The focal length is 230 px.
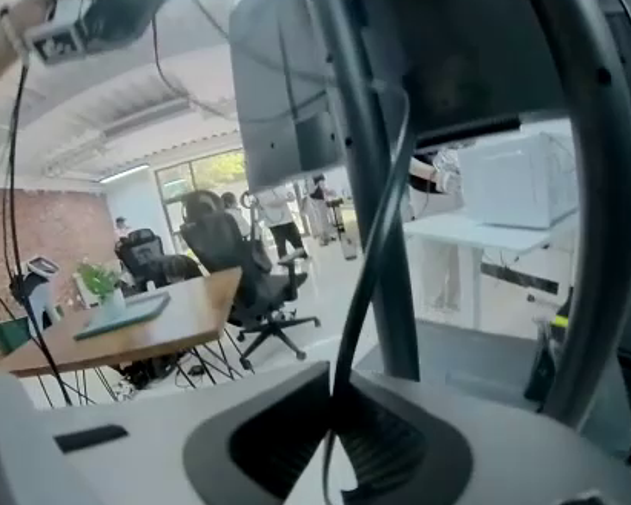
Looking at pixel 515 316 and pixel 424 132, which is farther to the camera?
pixel 515 316

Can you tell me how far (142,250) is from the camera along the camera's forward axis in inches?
93.65

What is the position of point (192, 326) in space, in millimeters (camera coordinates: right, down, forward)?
(-301, 180, 525)

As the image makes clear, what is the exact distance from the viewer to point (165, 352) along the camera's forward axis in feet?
1.523

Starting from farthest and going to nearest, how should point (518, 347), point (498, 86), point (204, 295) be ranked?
point (204, 295)
point (518, 347)
point (498, 86)

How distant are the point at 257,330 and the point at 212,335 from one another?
4.110 ft

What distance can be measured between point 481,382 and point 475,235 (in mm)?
453

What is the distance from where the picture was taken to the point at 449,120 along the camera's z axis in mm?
212

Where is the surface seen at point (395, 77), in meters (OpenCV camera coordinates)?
(0.097, -0.221, 0.237)

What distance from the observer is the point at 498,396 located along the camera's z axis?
26.3 centimetres

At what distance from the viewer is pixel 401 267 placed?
0.776 ft

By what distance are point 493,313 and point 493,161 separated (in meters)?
1.308

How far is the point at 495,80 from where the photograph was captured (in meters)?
0.161

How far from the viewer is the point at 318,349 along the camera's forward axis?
4.959 ft

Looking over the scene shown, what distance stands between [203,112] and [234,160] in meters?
1.498

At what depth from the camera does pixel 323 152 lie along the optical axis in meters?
0.391

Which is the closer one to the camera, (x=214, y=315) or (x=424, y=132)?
(x=424, y=132)

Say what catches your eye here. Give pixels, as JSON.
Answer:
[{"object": "cable", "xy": [379, 232]}]
